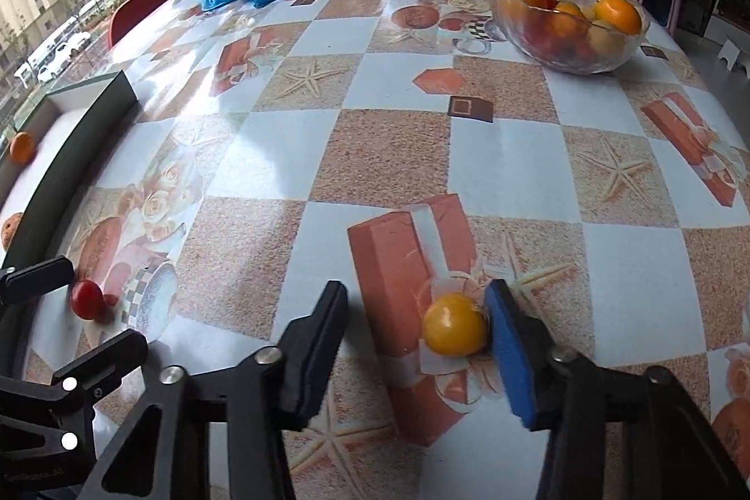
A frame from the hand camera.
Q1. 5 cm of clearance, enough for the yellow fruit?
a: No
b: Yes
A1. b

